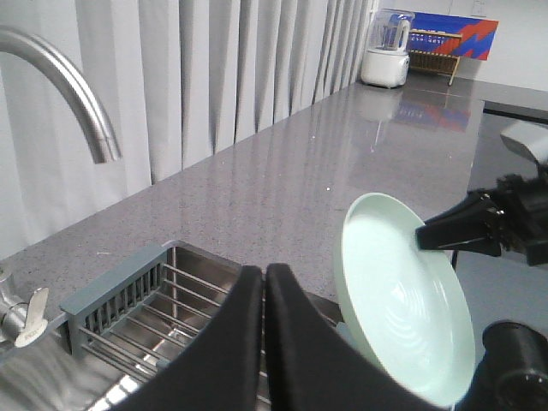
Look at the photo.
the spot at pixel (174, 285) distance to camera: 0.691 m.
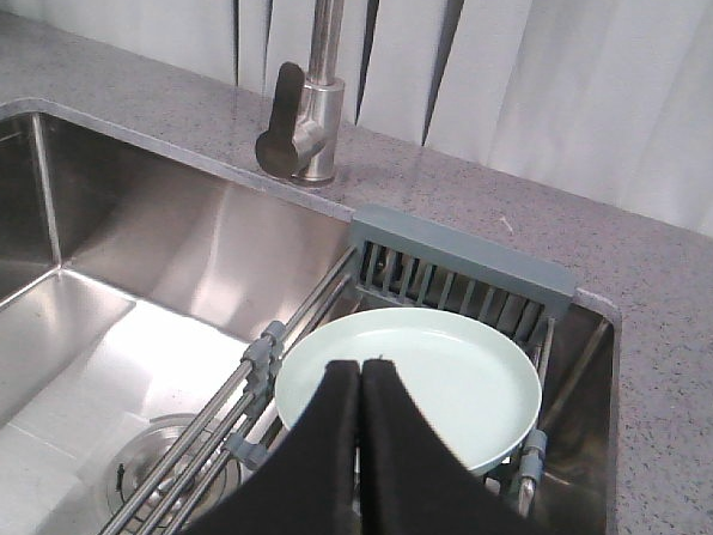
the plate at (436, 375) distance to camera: 0.451 m.
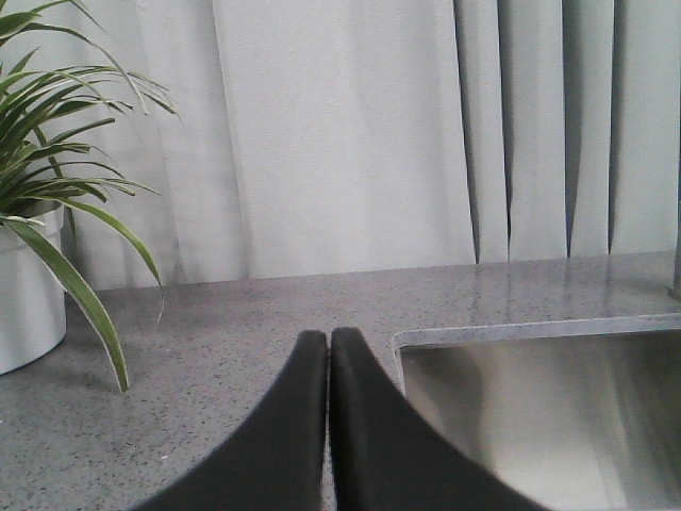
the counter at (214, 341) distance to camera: 0.547 m.
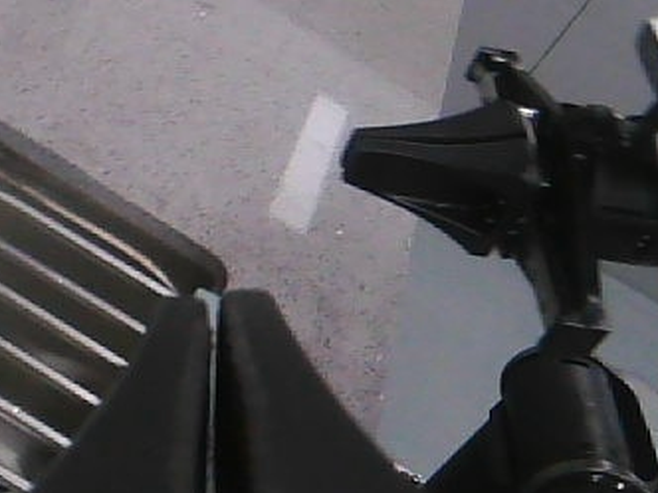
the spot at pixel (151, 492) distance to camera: 0.077 m.
